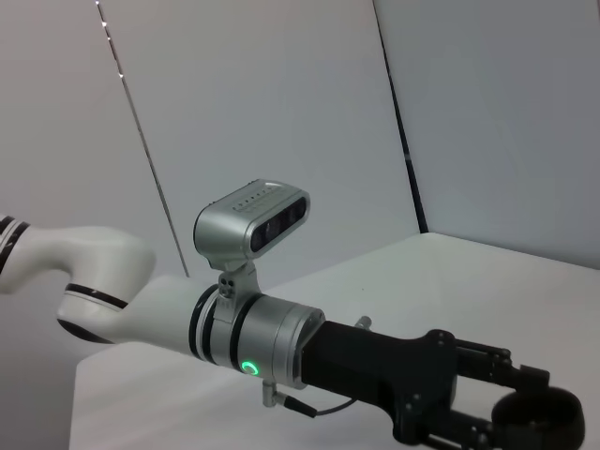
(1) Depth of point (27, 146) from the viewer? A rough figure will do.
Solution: About 74 cm.
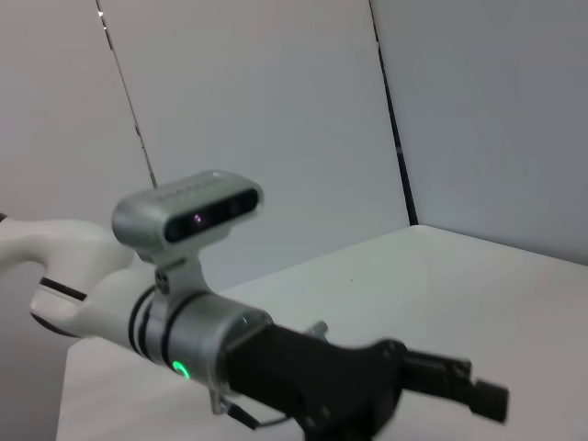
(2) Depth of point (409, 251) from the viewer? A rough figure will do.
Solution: About 86 cm.
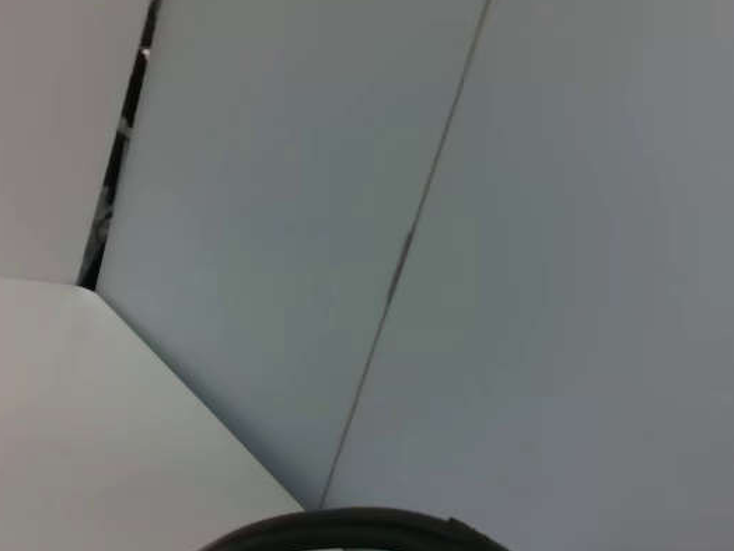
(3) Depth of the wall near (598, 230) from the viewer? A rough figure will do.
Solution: About 44 cm.
